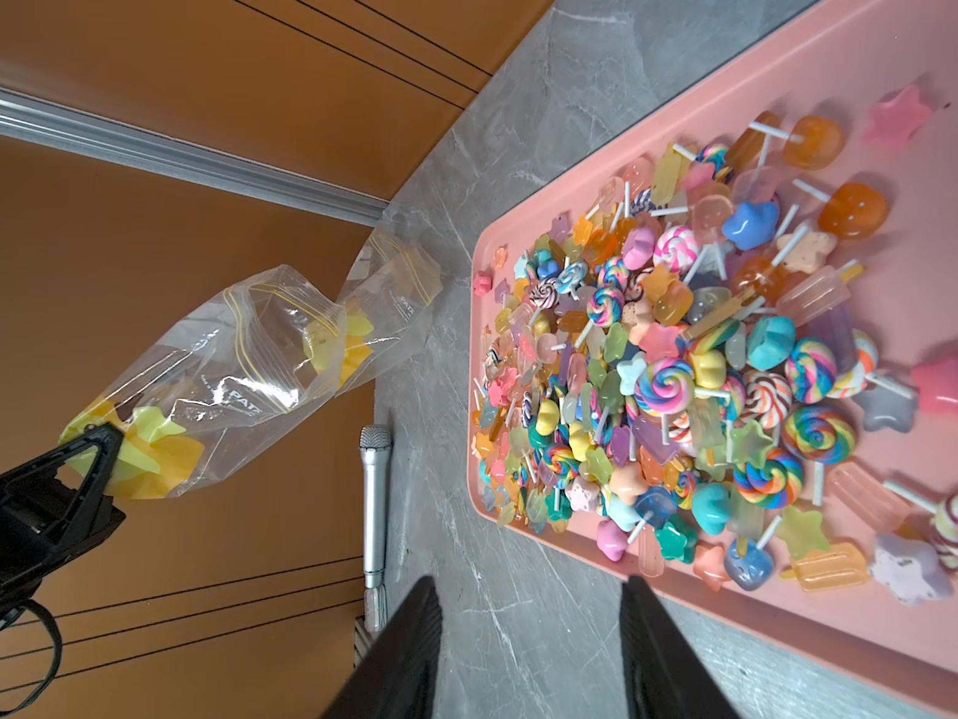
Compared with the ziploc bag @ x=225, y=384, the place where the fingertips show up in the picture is lower.
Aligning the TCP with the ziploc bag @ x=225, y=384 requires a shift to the left.
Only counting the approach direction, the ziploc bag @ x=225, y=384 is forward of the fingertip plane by 0.22m.
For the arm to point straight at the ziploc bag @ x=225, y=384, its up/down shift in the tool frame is 0.07m down.
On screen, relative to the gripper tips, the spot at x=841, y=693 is lower.
